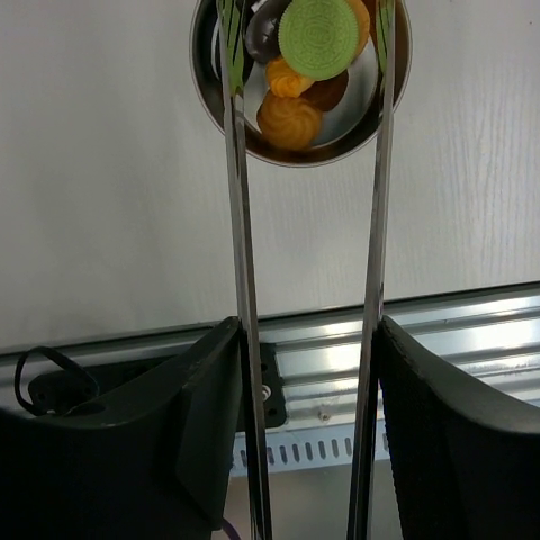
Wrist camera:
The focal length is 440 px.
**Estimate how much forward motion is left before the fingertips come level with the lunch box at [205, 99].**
approx. 141 mm

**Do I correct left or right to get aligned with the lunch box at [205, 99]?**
left

